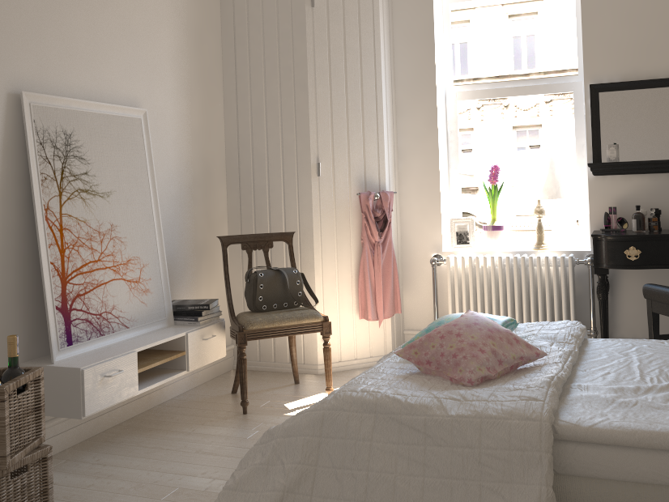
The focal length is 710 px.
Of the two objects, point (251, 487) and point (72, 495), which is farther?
point (72, 495)

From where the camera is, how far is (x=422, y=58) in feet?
15.5

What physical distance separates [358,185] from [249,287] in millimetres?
1060

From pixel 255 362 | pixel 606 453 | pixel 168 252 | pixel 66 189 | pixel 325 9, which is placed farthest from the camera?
pixel 255 362

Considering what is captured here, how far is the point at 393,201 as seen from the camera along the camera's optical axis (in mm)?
4645

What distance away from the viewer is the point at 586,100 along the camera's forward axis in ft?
14.3

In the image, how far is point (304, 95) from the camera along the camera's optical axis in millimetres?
4391

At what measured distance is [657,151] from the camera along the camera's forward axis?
4.23 metres

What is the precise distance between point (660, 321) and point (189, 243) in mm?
2876

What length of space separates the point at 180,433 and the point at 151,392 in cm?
51

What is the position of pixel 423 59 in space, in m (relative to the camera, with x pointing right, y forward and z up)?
(0.61, 4.73, 1.30)

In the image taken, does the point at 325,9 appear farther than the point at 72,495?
Yes

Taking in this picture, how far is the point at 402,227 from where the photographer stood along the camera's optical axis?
4.91 meters

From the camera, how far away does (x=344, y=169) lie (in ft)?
14.8

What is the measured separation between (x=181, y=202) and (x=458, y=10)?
7.76 ft

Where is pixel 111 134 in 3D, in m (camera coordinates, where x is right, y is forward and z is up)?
(-1.11, 3.57, 0.58)

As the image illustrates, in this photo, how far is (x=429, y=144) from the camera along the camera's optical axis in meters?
4.77

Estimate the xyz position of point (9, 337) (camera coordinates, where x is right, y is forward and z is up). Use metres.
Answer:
(-1.13, 2.57, -0.30)

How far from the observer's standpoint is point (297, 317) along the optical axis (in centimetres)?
389

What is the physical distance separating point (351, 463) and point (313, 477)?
0.12 metres

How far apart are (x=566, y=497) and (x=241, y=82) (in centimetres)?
335

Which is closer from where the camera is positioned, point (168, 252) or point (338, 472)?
point (338, 472)

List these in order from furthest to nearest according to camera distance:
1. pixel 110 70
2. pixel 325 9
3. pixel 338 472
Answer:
pixel 325 9, pixel 110 70, pixel 338 472
